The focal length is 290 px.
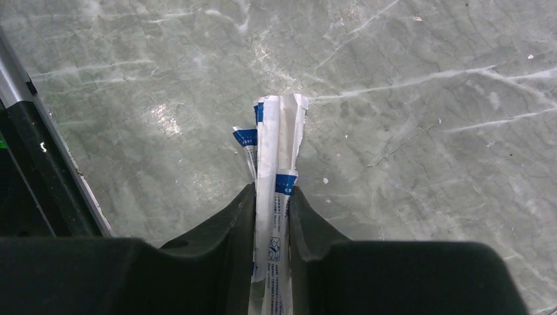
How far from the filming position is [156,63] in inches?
6.12

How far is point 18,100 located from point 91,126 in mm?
43

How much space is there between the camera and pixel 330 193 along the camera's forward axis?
0.502 ft

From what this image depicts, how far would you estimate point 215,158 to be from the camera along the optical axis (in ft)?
0.51

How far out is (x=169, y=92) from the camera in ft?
0.51

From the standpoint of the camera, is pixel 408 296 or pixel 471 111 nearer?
pixel 408 296

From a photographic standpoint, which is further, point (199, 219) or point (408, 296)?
point (199, 219)

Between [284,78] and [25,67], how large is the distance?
0.477ft

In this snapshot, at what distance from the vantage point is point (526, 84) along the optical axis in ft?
0.49

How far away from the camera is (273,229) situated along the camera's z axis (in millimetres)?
125

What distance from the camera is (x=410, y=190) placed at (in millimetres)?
152

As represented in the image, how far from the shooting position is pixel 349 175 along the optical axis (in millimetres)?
152

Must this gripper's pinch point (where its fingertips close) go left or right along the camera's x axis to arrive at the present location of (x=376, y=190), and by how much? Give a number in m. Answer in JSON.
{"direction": "right", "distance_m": 0.055}

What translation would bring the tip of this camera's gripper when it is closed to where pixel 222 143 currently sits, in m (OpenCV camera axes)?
(-0.028, -0.026, 0.005)

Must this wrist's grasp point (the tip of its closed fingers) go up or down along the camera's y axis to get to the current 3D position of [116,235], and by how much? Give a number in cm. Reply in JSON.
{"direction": "down", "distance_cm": 2.5}

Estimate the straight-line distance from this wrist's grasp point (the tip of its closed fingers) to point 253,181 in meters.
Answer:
0.01

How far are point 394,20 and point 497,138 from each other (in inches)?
3.27

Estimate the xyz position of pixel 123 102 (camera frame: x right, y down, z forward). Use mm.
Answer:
(-89, -30, 156)

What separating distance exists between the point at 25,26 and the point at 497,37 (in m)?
0.26

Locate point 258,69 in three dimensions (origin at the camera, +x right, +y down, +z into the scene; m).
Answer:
(-0.014, -0.047, 0.153)

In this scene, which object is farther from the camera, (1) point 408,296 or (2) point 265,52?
(2) point 265,52

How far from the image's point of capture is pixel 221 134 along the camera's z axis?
0.15 meters

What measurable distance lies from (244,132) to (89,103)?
0.09m

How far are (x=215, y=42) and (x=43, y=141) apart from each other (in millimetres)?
111

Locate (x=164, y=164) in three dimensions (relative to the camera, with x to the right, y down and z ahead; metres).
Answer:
(-0.065, 0.004, 0.156)
